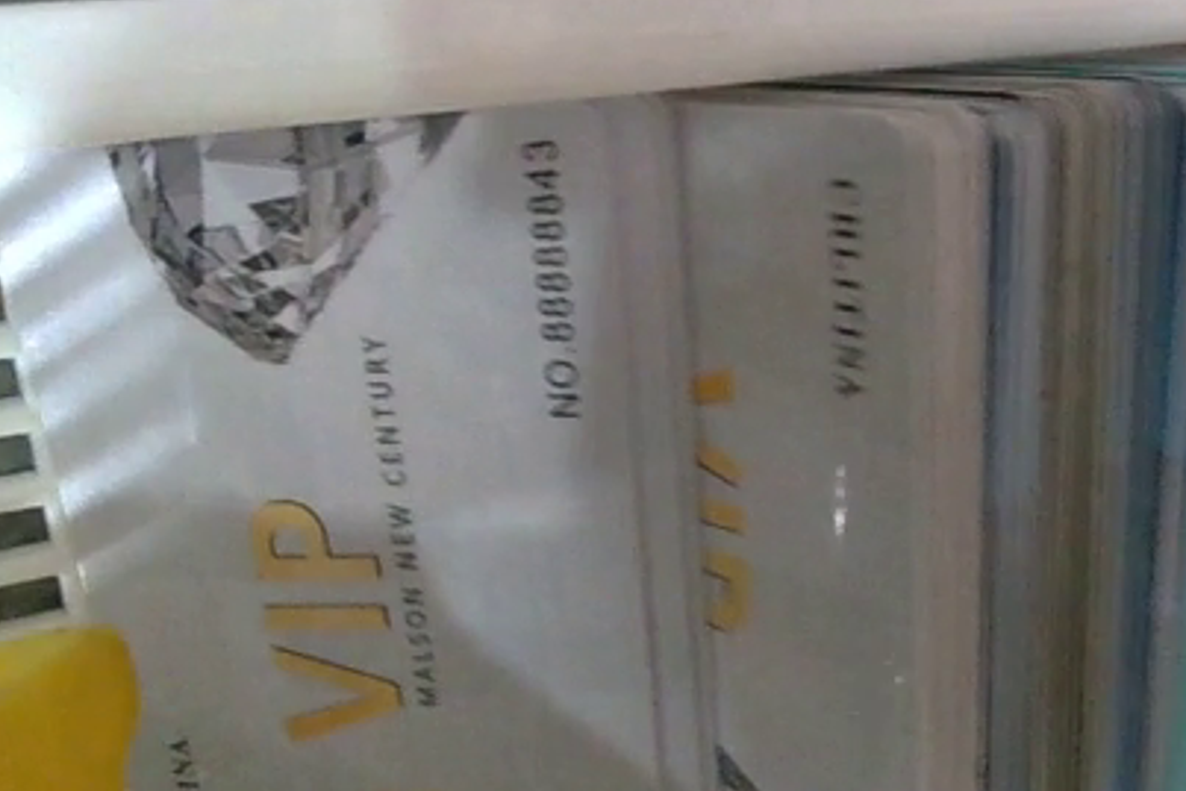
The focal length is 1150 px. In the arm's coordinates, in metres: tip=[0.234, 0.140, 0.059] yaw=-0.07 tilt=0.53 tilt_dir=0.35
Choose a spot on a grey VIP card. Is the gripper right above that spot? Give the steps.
Grey VIP card: at (413, 530)
Spot straight below the gripper: (667, 624)
Offset right in the image ≈ -0.019 m
Offset up in the image ≈ 0.008 m
Image right, in the arm's axes = (cos(yaw), sin(yaw)) = (cos(-0.07), sin(-0.07)) = (0.998, -0.070)
Image up, in the arm's axes = (-sin(yaw), cos(yaw)) = (0.070, 0.998)
Move = offset right × image right + offset up × image up = -0.019 × (0.998, -0.070) + 0.008 × (0.070, 0.998) = (-0.018, 0.009) m
Target = tip + move = (0.234, 0.140) + (-0.018, 0.009) = (0.216, 0.149) m
Length of the move = √((-0.018)² + 0.009²) = 0.02012 m
Lined up (within 0.02 m)? 0.02012 ≥ 0.02, so no
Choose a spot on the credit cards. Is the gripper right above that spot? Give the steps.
Credit cards: at (1090, 501)
Spot straight below the gripper: (667, 624)
Offset right in the image ≈ 0.031 m
Offset up in the image ≈ 0.013 m
Image right, in the arm's axes = (cos(yaw), sin(yaw)) = (cos(-0.07), sin(-0.07)) = (0.998, -0.070)
Image up, in the arm's axes = (-sin(yaw), cos(yaw)) = (0.070, 0.998)
Move = offset right × image right + offset up × image up = 0.031 × (0.998, -0.070) + 0.013 × (0.070, 0.998) = (0.032, 0.011) m
Target = tip + move = (0.234, 0.140) + (0.032, 0.011) = (0.266, 0.151) m
Length of the move = √(0.032² + 0.011²) = 0.034 m
Lined up (within 0.02 m)? 0.034 ≥ 0.02, so no
